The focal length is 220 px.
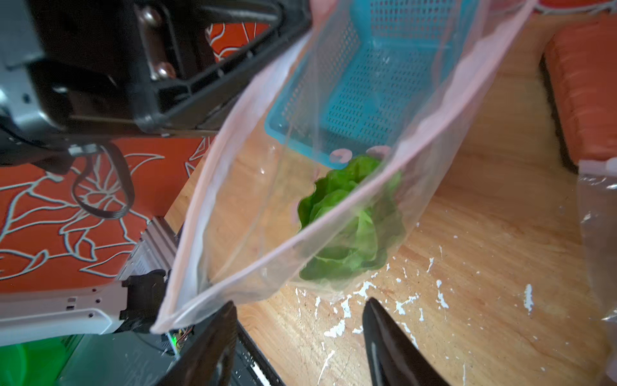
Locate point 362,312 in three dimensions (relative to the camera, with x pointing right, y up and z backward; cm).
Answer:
(9.3, -17.8, -33.3)

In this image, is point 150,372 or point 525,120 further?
point 150,372

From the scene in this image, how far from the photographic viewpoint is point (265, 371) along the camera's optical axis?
367mm

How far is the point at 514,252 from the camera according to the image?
0.917 feet

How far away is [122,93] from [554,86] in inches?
18.87

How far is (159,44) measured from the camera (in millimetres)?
97

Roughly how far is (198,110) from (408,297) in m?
0.345

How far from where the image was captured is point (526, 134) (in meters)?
0.316

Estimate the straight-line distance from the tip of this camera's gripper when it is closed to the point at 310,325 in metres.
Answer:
0.311

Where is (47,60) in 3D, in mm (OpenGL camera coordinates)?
(-91, 42, -77)

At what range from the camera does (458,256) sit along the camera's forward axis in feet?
0.995

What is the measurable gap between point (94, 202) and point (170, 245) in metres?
0.209

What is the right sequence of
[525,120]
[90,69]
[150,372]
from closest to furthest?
[90,69], [525,120], [150,372]

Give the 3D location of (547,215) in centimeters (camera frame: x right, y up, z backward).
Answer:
(31.6, -3.3, -27.7)

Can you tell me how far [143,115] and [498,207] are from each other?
40.7 cm

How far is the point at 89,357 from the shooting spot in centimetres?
57.8

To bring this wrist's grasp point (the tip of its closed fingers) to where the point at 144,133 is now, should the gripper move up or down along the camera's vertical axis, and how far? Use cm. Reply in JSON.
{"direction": "up", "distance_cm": 7.6}

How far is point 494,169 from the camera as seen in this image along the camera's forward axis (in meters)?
0.320

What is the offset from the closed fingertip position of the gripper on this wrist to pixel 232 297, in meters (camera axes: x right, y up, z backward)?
(-0.053, -0.026, -0.068)

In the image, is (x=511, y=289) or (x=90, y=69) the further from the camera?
(x=511, y=289)

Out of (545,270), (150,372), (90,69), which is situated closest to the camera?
(90,69)

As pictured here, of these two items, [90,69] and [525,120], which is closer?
[90,69]

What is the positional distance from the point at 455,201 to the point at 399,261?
12.1cm

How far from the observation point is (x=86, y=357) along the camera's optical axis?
0.582 metres

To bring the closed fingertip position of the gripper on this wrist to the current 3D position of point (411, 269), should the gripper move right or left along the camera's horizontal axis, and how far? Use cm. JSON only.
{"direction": "right", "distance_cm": 16.3}

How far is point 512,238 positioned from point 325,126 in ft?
1.177

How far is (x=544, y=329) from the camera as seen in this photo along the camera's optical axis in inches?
9.70
